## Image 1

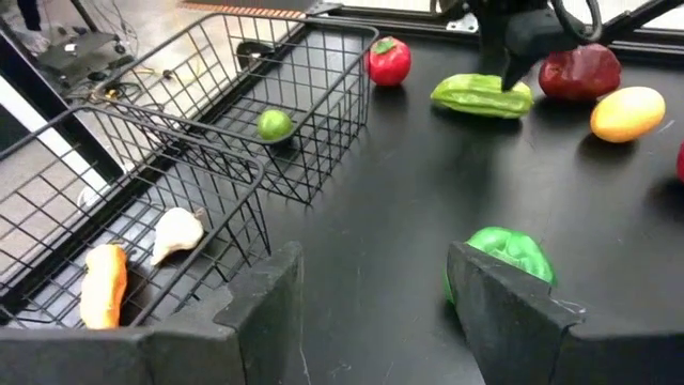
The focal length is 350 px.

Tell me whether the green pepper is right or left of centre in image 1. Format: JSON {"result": "right"}
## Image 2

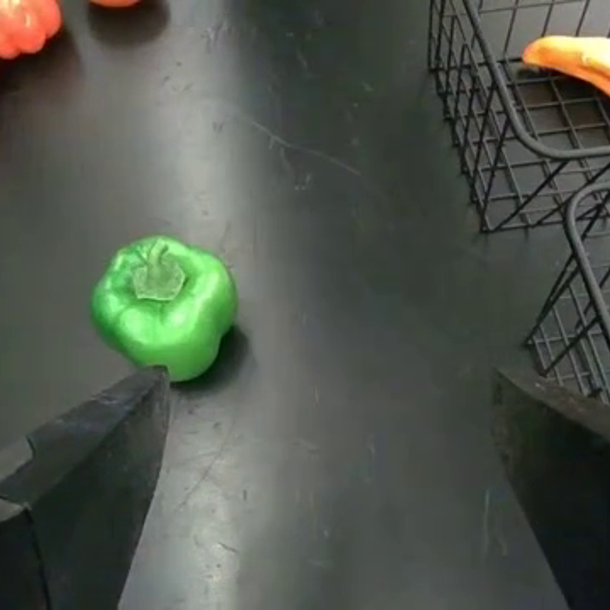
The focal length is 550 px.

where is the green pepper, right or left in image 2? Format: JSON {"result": "left"}
